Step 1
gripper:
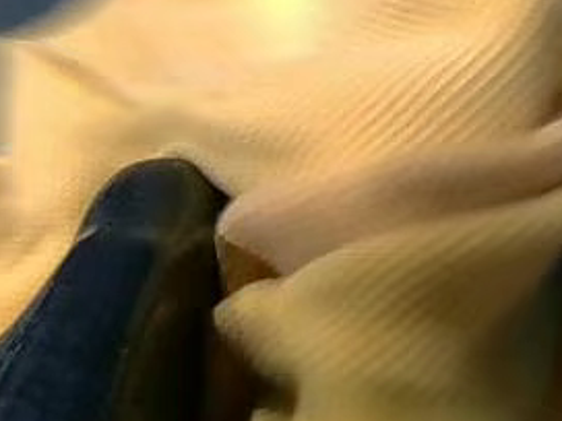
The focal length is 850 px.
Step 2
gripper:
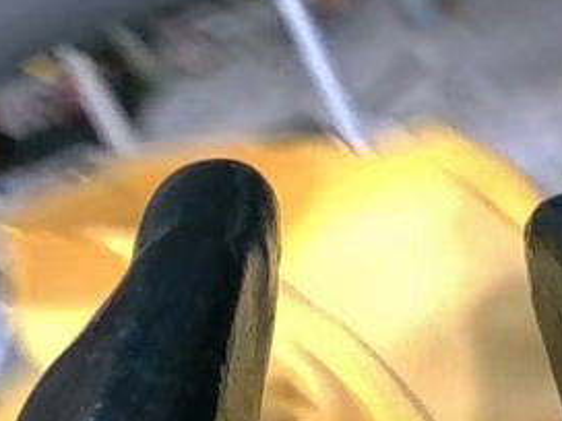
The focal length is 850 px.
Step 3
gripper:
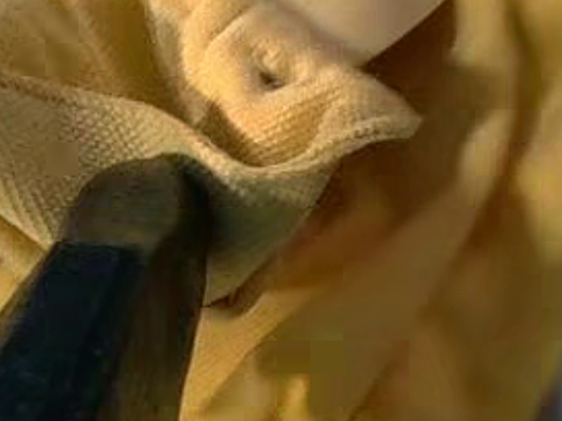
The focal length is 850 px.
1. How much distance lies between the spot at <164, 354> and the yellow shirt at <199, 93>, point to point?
Approximately 2.1 inches.
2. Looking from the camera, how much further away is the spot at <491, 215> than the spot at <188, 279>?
Approximately 1.5 inches.
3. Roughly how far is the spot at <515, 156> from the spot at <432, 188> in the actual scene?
Approximately 0.5 inches.
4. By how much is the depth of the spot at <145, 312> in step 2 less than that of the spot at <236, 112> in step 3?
1.9 inches.
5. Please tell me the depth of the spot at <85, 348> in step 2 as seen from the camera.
Approximately 2.6 inches.
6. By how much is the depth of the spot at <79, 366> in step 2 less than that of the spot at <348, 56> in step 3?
2.1 inches.
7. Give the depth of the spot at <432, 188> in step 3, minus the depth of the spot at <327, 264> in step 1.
2.1 inches.
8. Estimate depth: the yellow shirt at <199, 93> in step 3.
Approximately 4.9 inches.
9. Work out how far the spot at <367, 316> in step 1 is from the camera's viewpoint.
Approximately 2.7 inches.
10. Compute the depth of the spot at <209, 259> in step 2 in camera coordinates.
Approximately 2.9 inches.
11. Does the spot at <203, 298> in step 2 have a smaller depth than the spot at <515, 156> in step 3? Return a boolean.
True
